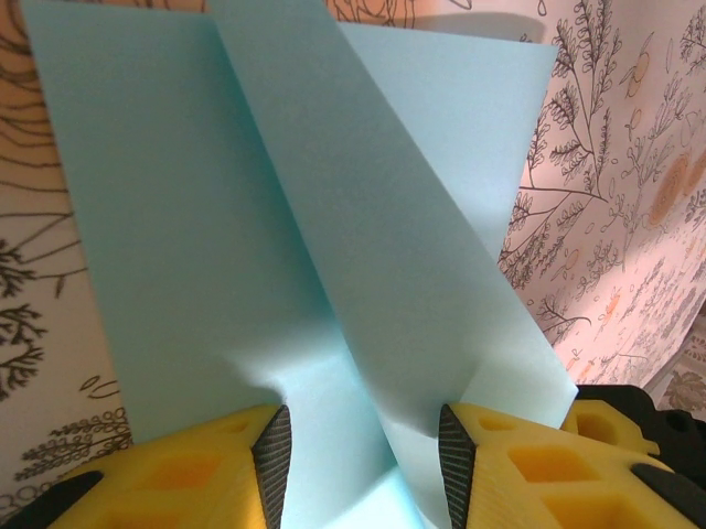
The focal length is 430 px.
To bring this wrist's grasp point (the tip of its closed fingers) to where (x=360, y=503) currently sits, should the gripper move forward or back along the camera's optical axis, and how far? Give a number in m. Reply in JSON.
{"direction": "forward", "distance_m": 0.040}

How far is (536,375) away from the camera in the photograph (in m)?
0.095

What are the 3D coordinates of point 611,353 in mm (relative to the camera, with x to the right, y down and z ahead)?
(173, 60, 290)

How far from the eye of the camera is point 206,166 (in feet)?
0.201

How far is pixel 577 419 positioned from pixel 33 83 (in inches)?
5.86

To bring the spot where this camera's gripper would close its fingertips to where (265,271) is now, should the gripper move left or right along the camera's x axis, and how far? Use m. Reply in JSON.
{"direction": "left", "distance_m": 0.018}

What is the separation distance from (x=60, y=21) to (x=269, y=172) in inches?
1.22

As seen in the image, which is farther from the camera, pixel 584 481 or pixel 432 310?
pixel 432 310

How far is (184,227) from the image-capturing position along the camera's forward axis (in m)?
0.063

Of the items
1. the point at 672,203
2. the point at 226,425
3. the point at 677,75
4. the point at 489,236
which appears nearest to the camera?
the point at 226,425

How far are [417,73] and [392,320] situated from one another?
4.6 cm

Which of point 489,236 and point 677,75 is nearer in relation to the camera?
point 489,236

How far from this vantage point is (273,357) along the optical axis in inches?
3.34

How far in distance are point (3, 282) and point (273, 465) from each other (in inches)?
2.06

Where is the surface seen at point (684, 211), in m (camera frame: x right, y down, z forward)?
(0.199, -0.033, 0.259)

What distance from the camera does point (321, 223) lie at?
0.070 m

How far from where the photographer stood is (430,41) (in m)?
0.077

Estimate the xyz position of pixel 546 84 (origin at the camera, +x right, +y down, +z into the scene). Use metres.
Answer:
(0.048, -0.046, 0.108)

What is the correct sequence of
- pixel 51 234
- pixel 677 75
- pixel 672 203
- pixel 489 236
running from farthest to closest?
pixel 672 203 → pixel 677 75 → pixel 489 236 → pixel 51 234

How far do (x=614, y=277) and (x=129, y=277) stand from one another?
0.229 meters

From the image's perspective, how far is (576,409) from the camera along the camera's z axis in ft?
0.429

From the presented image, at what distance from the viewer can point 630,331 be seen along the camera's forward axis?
299mm

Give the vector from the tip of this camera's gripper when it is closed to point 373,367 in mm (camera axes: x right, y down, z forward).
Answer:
(2, -14, -6)

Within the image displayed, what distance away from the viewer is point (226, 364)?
0.256ft

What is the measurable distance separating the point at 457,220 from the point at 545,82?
5.8 centimetres

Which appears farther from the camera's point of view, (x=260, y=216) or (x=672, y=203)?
(x=672, y=203)

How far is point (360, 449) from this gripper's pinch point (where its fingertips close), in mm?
31
